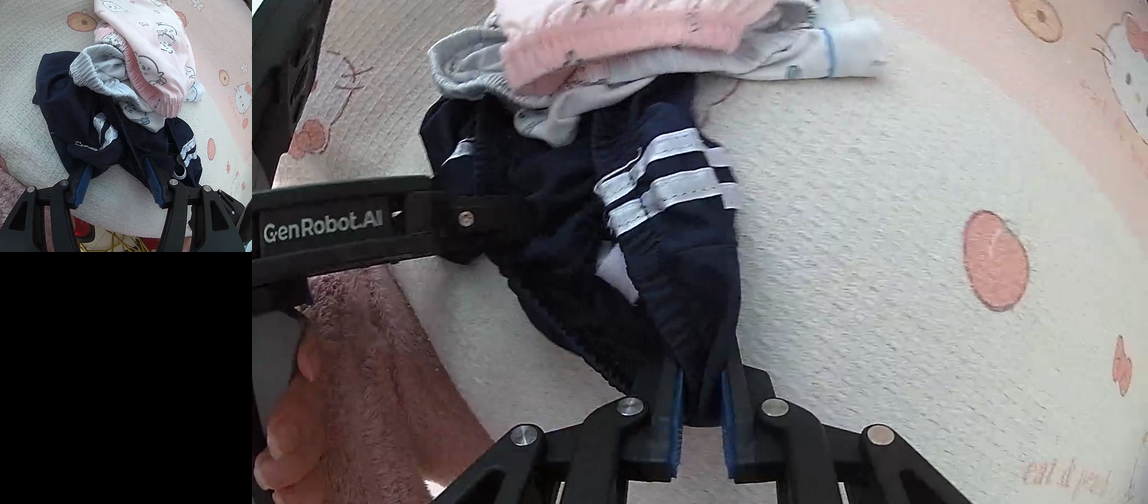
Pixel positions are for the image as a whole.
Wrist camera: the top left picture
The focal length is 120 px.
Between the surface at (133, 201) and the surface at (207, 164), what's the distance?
Approximately 19.8 centimeters
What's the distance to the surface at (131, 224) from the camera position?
Approximately 13.2 centimeters
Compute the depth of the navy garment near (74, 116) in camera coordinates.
Approximately 9.6 centimeters
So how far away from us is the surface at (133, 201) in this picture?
Approximately 14.1 centimeters
